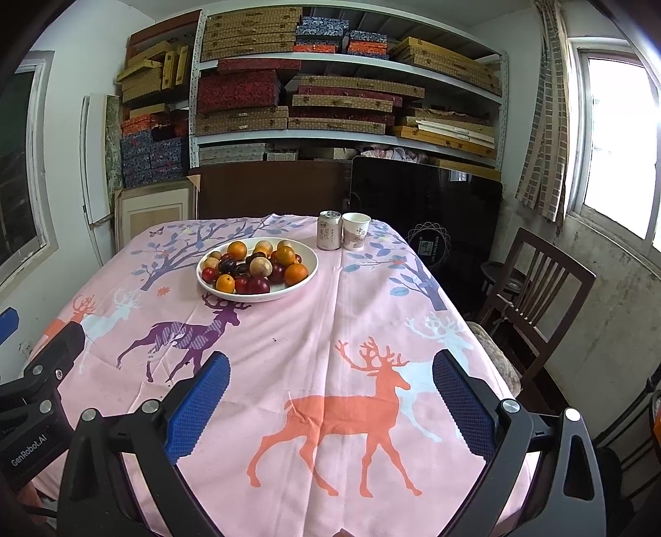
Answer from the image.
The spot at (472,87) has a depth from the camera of 1059 millimeters.
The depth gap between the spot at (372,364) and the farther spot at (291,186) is 974 millimeters.
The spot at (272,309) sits 441 millimeters from the camera.
